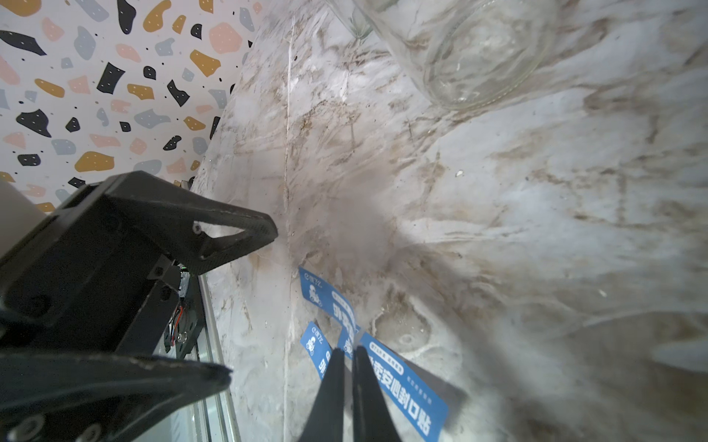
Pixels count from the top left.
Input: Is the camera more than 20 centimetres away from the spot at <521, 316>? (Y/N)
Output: N
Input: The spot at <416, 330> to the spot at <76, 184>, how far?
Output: 71.0 centimetres
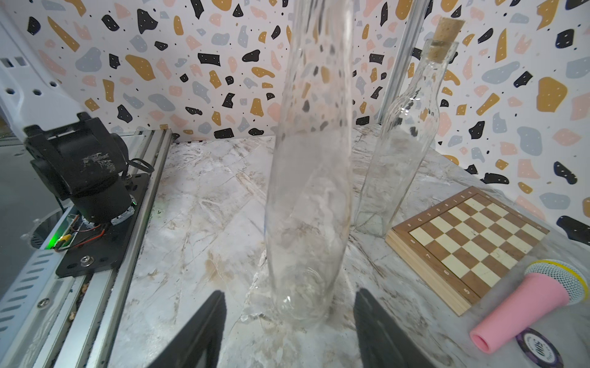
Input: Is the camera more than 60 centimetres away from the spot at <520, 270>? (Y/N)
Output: N
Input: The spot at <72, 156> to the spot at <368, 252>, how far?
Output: 41.0 centimetres
